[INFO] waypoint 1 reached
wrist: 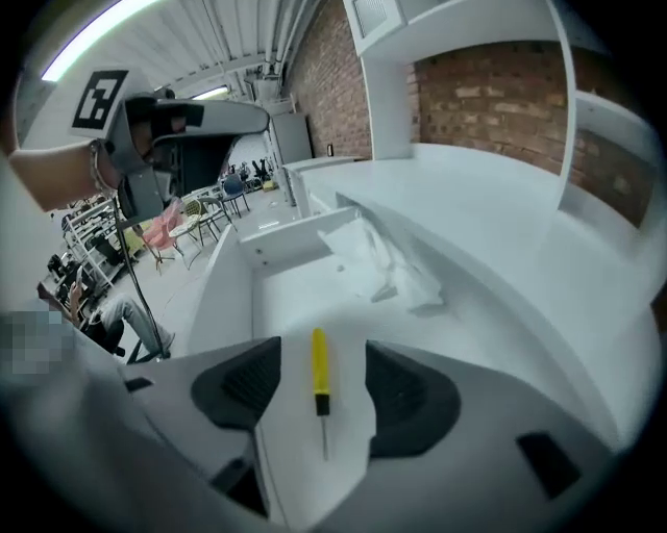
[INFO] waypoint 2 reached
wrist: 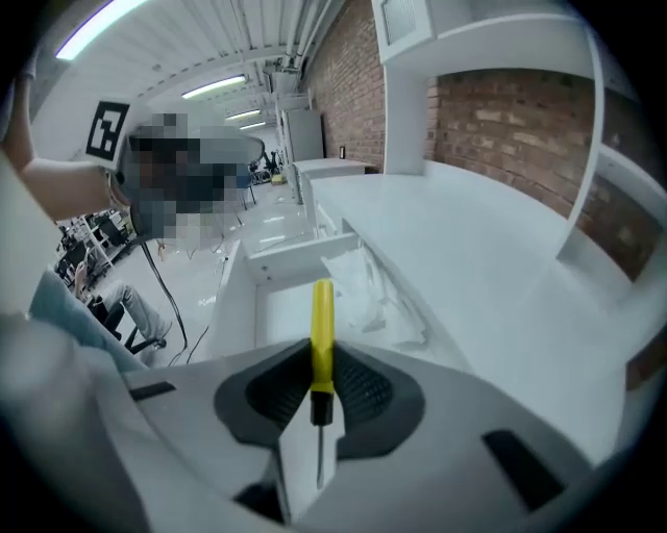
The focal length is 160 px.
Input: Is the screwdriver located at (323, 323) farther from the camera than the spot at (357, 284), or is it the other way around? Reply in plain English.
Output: As for the screwdriver located at (323, 323) and the spot at (357, 284), the farther away is the spot at (357, 284).
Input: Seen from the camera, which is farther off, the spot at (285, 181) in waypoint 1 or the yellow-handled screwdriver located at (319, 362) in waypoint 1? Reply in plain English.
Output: As for the spot at (285, 181) in waypoint 1 and the yellow-handled screwdriver located at (319, 362) in waypoint 1, the farther away is the spot at (285, 181) in waypoint 1.
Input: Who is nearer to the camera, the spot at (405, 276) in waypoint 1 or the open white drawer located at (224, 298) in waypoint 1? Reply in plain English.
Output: Of the spot at (405, 276) in waypoint 1 and the open white drawer located at (224, 298) in waypoint 1, the lower depth value goes to the open white drawer located at (224, 298) in waypoint 1.
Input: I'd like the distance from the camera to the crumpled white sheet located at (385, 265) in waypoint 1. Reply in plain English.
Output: The crumpled white sheet located at (385, 265) in waypoint 1 sits 0.242m from the camera.
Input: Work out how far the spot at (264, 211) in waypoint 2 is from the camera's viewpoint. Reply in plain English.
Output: The camera's distance to the spot at (264, 211) in waypoint 2 comes out to 2.683m.
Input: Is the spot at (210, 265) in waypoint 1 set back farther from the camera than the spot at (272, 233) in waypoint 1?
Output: no
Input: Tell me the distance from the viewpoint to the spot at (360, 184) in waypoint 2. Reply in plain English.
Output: Seen from the camera, the spot at (360, 184) in waypoint 2 lies at a depth of 0.518m.
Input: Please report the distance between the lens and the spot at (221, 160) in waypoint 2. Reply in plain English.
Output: The picture puts the spot at (221, 160) in waypoint 2 at a depth of 0.113m.
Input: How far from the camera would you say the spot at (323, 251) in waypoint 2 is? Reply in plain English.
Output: The distance between the lens and the spot at (323, 251) in waypoint 2 is 0.347m.
